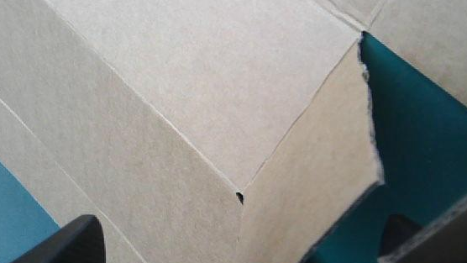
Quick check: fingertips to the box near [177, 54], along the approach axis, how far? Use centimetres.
11.2
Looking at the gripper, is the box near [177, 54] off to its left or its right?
left
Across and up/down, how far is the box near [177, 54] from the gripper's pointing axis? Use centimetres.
left 3.1, up 3.7
